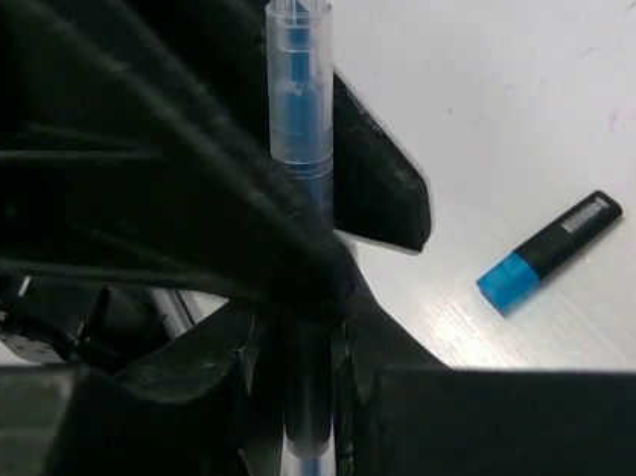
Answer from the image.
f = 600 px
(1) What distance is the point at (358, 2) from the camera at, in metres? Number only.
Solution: 0.602
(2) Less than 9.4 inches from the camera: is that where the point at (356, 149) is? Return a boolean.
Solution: true
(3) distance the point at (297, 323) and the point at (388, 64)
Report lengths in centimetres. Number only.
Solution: 47.4
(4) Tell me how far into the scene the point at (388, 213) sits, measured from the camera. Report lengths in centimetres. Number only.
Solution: 10.4
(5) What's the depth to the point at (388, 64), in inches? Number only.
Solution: 21.3
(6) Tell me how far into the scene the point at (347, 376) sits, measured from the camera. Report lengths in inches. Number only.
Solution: 3.0
